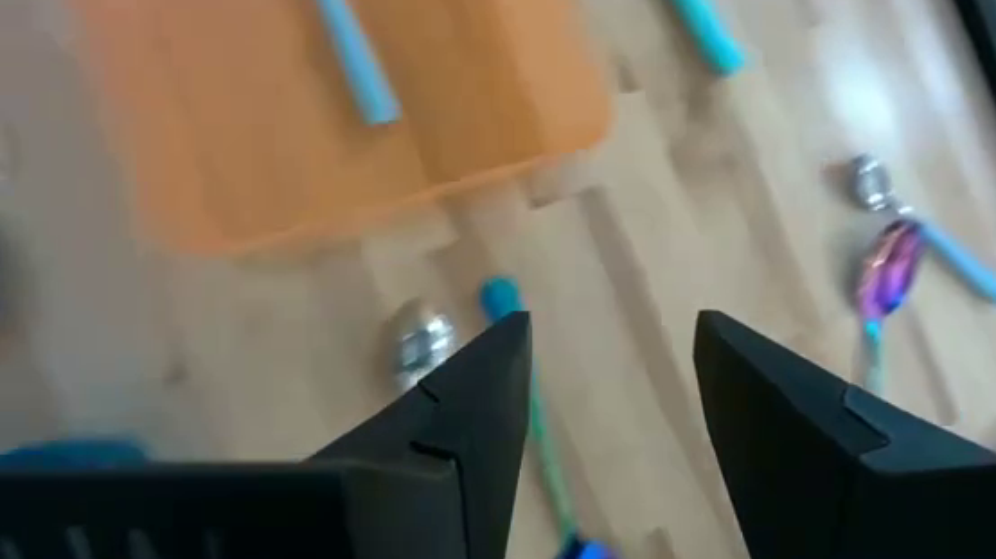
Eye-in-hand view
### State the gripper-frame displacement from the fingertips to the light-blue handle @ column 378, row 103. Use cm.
The fingertips need to go 10.7 centimetres to the left, 1.9 centimetres up and 19.7 centimetres forward.

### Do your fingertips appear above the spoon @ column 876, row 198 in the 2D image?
No.

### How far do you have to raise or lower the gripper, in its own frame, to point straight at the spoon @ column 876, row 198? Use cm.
The up/down move of the end effector in its own frame that lines it up with the spoon @ column 876, row 198 is 5.1 centimetres down.

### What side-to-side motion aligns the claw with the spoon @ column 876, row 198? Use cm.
18.6 centimetres to the right or so.

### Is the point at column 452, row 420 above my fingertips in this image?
No.

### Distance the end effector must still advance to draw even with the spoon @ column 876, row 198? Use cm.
27.0 centimetres along the approach axis.

